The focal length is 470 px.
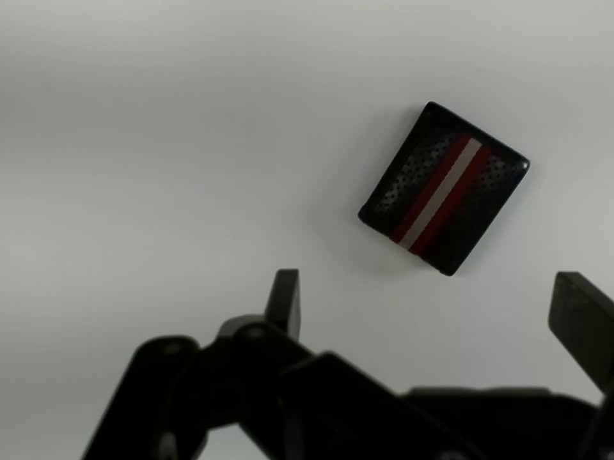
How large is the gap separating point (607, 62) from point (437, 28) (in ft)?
0.402

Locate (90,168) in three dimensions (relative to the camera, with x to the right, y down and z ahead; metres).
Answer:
(-0.180, -0.051, 0.407)

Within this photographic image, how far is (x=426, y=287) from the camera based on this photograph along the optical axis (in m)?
0.380

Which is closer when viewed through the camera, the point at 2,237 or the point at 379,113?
the point at 379,113

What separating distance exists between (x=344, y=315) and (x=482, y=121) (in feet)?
0.630

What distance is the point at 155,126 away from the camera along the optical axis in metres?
0.389

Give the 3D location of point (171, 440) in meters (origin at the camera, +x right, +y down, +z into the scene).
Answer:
(-0.024, 0.037, 0.085)

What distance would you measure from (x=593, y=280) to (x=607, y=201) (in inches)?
2.50

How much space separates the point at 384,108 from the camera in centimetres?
35.5

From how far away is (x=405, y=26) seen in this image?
0.339 m

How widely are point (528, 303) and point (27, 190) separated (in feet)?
1.417

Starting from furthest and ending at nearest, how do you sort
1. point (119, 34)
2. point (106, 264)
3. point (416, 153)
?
point (106, 264)
point (119, 34)
point (416, 153)

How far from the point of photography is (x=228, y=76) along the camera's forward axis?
369 mm

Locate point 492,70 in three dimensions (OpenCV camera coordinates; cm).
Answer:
(13.6, -11.7, 33.5)

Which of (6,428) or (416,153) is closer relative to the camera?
(416,153)

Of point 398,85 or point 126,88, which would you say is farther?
point 126,88

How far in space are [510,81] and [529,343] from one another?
210mm

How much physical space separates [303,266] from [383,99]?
0.487 ft

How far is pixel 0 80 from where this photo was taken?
0.402 m

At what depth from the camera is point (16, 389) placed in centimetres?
47.6

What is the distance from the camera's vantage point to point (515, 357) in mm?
381

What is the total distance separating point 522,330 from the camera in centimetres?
37.4

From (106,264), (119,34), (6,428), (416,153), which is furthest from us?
(6,428)
